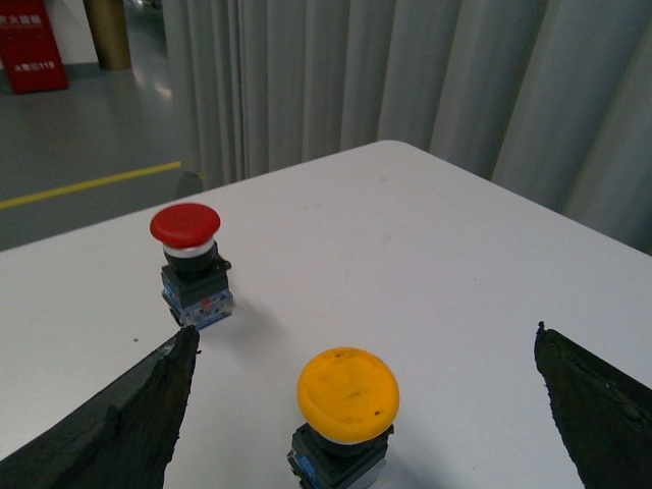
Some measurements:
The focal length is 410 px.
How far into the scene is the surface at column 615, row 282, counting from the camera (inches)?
13.9 inches.

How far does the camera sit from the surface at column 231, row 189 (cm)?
42.5 centimetres.

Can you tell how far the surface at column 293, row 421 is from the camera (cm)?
22.5 centimetres.

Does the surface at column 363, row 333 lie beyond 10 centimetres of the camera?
Yes.

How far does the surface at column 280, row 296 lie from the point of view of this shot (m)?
0.301 metres.

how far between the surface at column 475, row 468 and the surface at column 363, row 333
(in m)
0.104 metres.

